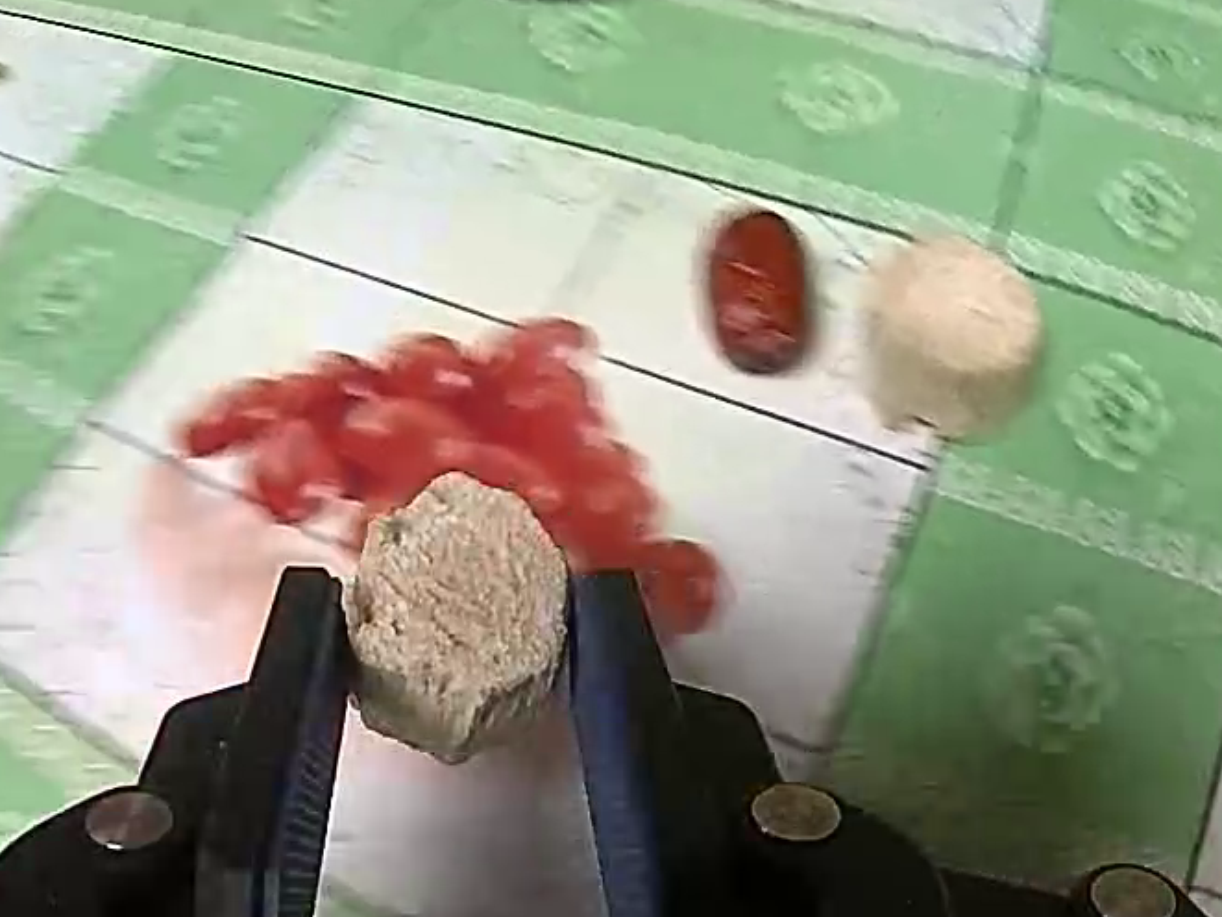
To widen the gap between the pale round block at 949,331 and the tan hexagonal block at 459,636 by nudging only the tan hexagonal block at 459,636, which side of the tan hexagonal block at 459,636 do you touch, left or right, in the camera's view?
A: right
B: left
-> A: right
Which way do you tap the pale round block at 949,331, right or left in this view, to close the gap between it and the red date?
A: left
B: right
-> A: left
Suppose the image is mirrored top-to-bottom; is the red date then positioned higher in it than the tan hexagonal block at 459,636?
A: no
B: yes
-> A: no
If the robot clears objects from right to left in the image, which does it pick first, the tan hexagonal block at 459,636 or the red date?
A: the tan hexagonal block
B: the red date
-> B: the red date
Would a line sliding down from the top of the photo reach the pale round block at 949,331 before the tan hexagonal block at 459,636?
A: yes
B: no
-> A: yes
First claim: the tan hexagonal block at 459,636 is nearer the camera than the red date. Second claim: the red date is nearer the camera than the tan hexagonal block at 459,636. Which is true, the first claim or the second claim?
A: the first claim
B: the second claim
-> A: the first claim
